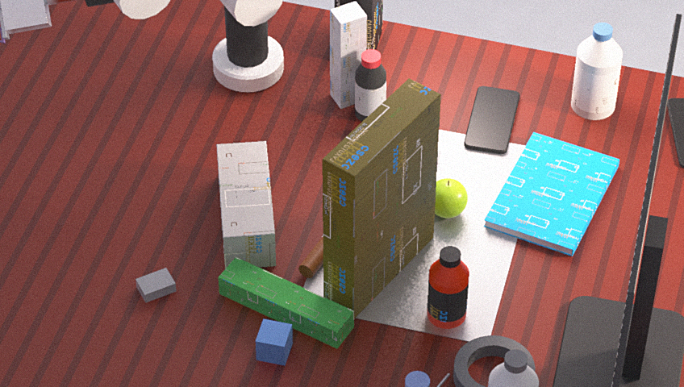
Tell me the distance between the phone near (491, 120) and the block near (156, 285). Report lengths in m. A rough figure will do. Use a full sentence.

Going straight from the phone near (491, 120) to the block near (156, 285) covers 0.6 metres.

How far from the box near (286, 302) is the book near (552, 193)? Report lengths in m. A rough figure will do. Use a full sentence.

The distance from the book near (552, 193) to the box near (286, 302) is 0.5 metres.

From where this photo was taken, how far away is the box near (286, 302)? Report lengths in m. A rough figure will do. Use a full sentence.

As far as I can tell, the box near (286, 302) is 2.7 metres from the camera.

